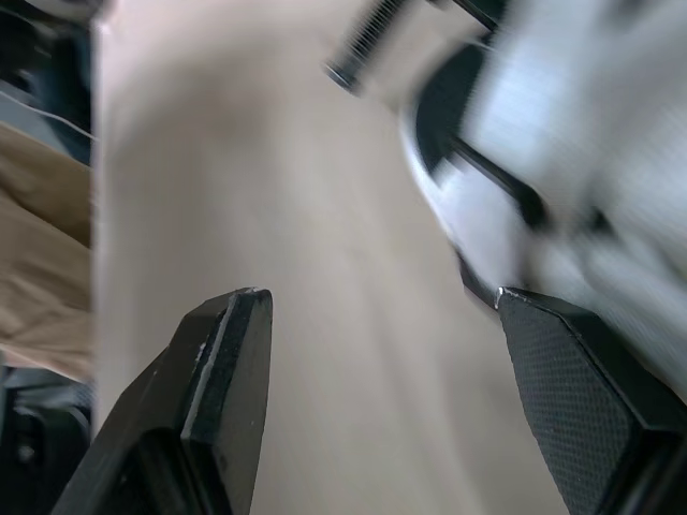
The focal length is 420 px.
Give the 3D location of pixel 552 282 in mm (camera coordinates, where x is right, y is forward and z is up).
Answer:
(46, 92, -5)

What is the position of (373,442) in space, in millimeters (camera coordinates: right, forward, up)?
(7, 114, -50)

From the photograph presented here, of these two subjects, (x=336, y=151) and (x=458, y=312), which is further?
(x=336, y=151)

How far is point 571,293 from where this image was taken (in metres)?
0.09

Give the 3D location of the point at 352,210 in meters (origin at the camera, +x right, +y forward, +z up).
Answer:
(0.002, 0.154, 0.018)

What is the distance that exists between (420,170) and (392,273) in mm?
34

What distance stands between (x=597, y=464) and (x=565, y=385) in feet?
0.04

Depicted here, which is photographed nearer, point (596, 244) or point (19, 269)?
point (596, 244)

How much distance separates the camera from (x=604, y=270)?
82mm

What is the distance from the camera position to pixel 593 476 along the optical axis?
0.212ft

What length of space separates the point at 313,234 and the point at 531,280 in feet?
0.27

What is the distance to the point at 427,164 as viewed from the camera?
12.8 centimetres

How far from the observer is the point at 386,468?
0.360 feet

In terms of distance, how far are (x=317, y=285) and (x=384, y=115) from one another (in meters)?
0.07

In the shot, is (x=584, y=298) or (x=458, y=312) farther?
(x=458, y=312)

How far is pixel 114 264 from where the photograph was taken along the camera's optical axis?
199 millimetres

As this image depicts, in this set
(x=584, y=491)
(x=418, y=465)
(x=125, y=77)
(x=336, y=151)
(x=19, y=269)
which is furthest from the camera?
(x=19, y=269)

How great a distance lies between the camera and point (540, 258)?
3.73 inches

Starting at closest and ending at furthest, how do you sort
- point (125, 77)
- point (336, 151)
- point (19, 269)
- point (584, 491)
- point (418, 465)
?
point (584, 491) < point (418, 465) < point (336, 151) < point (125, 77) < point (19, 269)

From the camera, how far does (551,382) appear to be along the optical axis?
0.08 meters

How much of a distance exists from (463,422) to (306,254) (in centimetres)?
7.8

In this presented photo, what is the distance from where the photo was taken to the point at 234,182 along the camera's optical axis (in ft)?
0.62
